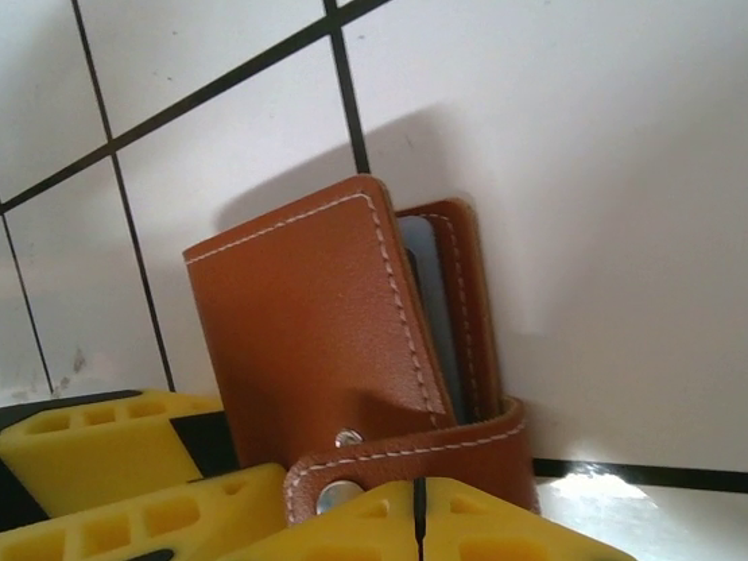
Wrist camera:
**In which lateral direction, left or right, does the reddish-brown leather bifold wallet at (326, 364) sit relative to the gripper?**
left

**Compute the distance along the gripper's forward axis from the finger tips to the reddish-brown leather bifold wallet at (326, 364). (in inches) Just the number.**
1.0

